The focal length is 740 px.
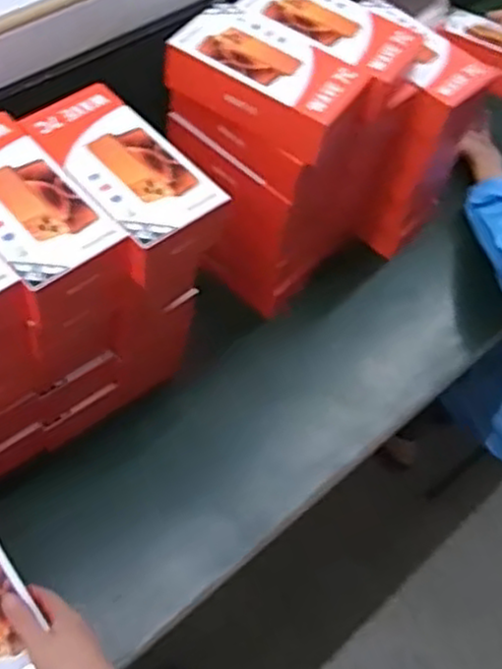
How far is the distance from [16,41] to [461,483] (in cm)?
139.5

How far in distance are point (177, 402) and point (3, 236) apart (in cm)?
38.9

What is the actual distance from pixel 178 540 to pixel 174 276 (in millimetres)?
294

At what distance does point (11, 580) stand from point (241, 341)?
0.44m

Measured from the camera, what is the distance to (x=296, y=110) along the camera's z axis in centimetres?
69.7

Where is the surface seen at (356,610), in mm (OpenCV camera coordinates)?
(202, 537, 1505)

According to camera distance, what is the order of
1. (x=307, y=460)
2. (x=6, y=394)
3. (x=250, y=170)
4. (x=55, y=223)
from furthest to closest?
(x=307, y=460) > (x=250, y=170) > (x=6, y=394) > (x=55, y=223)

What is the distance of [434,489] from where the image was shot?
1697mm

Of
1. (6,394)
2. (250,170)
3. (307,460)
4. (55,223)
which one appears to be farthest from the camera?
(307,460)

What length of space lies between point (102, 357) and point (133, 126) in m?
0.25

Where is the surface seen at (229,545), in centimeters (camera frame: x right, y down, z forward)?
(-2.5, 22.6, 81.3)

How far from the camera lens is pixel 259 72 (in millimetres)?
706

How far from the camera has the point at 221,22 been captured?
0.74 metres

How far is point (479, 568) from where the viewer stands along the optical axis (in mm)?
1709

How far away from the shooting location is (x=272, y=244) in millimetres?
832

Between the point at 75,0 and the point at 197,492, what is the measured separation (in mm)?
523

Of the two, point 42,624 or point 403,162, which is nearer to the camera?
point 42,624

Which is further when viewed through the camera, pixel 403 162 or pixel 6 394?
pixel 403 162

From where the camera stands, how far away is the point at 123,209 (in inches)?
23.30

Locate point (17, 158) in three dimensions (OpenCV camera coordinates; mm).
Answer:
(-199, -150, 607)

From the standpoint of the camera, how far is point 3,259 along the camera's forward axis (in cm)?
55.0

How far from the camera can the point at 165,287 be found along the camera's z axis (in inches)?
28.33

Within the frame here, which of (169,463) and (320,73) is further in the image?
(169,463)
